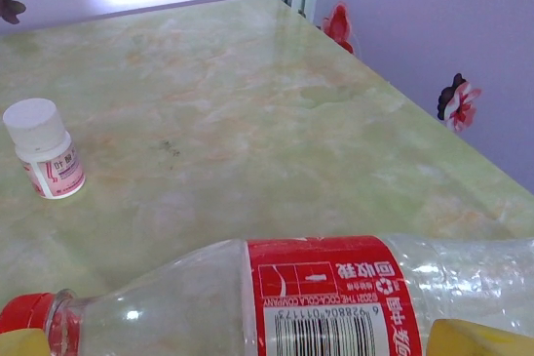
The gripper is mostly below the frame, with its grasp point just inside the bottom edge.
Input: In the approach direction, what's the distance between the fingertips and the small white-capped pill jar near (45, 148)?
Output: 114 mm
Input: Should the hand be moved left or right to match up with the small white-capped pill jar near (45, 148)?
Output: Left
